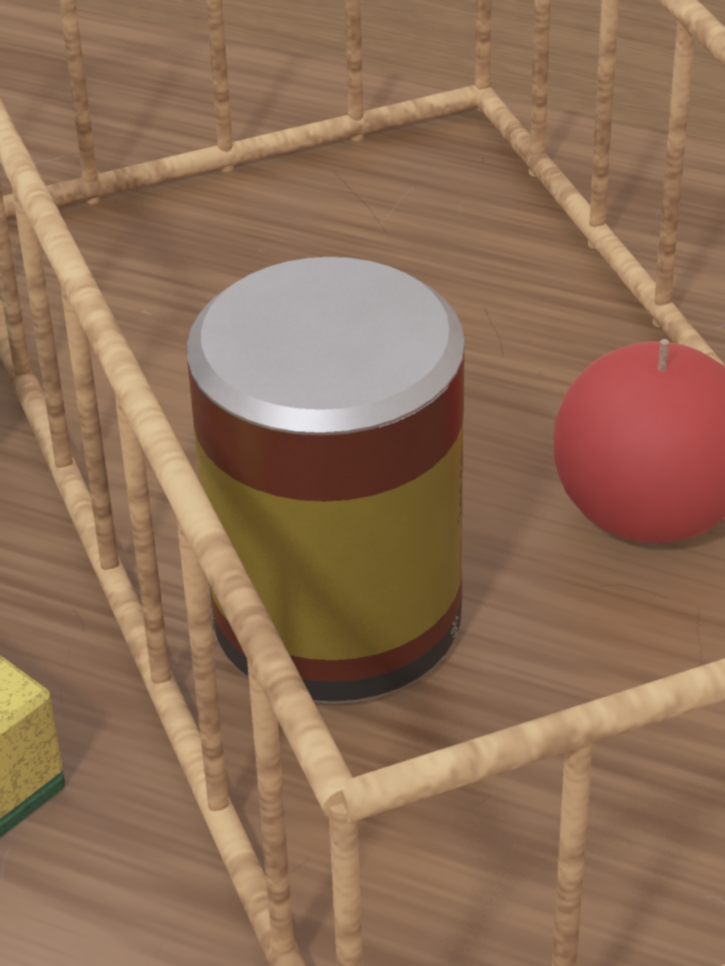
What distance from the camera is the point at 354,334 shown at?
57.6 centimetres

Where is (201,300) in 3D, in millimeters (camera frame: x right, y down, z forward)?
(-57, -65, 772)

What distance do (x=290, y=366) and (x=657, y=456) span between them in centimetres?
12.7

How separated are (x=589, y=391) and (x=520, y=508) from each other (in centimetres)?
5.5

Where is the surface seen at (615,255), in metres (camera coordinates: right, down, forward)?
(0.089, -0.081, 0.771)

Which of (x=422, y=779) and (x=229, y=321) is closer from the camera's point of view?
(x=422, y=779)

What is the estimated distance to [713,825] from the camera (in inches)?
23.24

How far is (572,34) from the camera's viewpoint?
2.550 meters

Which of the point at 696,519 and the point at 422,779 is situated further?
the point at 696,519

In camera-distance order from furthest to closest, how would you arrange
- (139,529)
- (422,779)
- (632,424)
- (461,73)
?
1. (461,73)
2. (632,424)
3. (139,529)
4. (422,779)

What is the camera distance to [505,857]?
58.4 cm

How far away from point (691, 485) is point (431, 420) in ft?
0.350

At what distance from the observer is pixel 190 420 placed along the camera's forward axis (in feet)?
2.371

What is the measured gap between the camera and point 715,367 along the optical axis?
0.652m

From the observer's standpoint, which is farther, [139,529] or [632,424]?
[632,424]

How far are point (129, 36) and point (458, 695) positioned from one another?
395 millimetres

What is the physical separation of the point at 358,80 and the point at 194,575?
351mm

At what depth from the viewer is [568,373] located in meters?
0.736

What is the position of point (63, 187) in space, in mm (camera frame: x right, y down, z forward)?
(-111, -110, 810)

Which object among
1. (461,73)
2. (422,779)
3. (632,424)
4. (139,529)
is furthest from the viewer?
(461,73)

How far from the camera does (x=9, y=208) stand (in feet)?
2.638

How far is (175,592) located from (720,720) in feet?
0.551

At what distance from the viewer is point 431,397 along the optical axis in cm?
56.2
